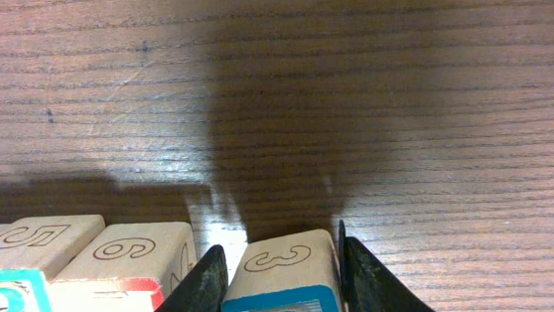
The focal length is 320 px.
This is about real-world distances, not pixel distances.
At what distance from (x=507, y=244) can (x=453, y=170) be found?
1.42 inches

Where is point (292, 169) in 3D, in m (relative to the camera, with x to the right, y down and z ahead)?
(0.005, 0.004, 0.105)

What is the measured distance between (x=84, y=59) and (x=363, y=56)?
0.084 m

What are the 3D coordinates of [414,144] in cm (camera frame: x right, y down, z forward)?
(4.4, -0.4, 10.3)

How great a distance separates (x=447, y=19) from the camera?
0.302ft

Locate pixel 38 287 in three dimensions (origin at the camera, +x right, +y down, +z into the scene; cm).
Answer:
(-6.2, 3.4, 8.4)

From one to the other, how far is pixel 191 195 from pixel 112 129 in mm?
33

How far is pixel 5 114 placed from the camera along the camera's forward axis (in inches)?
3.99

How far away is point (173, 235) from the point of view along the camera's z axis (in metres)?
0.102

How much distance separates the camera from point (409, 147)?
103mm

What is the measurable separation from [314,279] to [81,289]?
60 mm

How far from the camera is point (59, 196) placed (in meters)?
0.109

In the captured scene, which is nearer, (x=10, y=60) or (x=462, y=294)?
(x=10, y=60)

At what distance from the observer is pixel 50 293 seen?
0.084m

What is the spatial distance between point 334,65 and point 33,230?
4.27 inches

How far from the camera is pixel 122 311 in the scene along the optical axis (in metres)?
0.085

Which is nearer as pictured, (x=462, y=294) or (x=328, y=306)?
(x=328, y=306)

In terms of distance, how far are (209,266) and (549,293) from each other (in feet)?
0.409

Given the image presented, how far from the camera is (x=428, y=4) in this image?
0.299 ft

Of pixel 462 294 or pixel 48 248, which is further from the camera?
pixel 462 294

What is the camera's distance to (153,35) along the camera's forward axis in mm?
94
